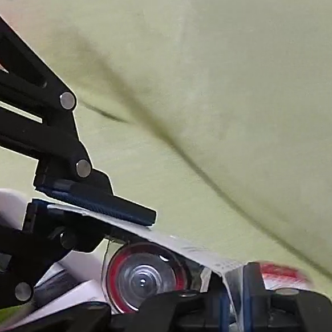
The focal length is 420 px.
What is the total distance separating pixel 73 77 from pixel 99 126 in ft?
0.496

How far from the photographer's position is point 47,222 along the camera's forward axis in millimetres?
171

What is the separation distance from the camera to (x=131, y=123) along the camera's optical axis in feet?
2.624

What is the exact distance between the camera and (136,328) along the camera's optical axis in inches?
3.27

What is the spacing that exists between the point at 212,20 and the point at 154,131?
0.254m

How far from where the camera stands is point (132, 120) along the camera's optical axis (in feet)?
2.607

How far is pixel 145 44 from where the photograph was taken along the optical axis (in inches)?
26.94

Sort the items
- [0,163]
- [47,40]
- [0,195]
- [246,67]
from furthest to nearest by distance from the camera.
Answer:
[47,40]
[0,163]
[246,67]
[0,195]

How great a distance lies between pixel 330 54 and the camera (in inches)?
16.67

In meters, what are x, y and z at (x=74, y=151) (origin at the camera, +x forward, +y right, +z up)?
(0.173, -0.038, 0.006)

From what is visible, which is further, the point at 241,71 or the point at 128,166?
the point at 128,166

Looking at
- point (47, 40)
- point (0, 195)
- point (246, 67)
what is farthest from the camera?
point (47, 40)

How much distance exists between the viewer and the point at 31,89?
0.168 m

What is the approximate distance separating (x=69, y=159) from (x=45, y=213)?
24 millimetres

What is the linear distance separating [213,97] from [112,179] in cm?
19.7

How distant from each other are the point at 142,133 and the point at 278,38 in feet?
1.194

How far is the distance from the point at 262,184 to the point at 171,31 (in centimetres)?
27.5

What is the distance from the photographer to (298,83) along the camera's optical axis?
459 millimetres

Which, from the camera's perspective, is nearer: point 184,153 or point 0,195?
point 0,195

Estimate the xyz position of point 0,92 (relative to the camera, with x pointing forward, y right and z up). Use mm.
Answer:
(160, -67, 29)

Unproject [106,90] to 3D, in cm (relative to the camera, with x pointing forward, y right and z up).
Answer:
(81.0, -11.7, 14.3)

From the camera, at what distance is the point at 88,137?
2.463 feet

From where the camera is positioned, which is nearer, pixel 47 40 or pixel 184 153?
pixel 184 153
